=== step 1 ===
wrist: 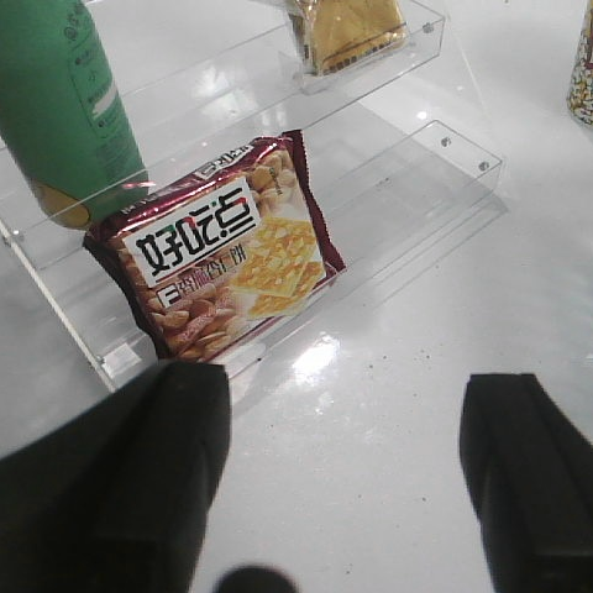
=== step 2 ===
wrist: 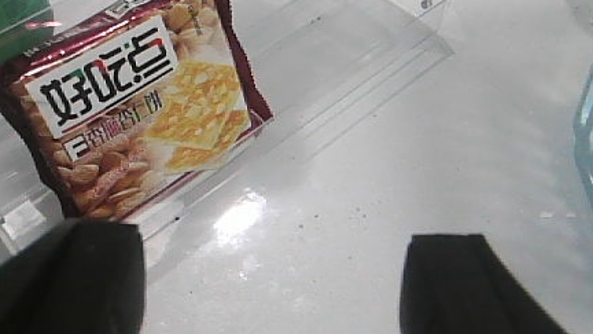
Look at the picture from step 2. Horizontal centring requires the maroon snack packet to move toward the right.
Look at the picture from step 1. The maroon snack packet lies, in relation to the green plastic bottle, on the right side of it in the image.
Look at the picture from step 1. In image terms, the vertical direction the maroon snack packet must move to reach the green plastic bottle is up.
